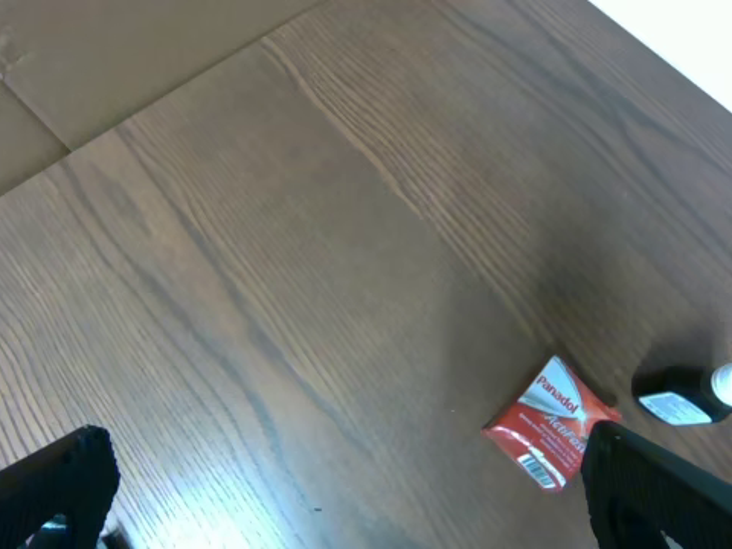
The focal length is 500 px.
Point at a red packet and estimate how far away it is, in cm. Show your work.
Position in the image: (542, 427)
Opposite edges: (518, 464), (588, 389)
Apparent size = √((588 − 518)² + (464 − 389)²) = 103 px
True size ≈ 8.4 cm
Distance = focal length × true size / apparent size = 500 × 8.4 / 103 = 40.8 cm
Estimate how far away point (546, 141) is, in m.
0.528
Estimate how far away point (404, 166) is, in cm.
51.9
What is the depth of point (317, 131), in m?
0.535
